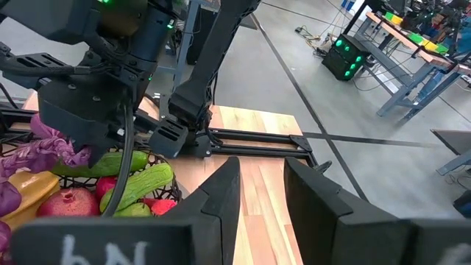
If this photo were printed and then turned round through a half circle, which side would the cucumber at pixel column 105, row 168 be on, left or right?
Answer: right
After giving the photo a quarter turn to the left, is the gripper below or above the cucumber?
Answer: above
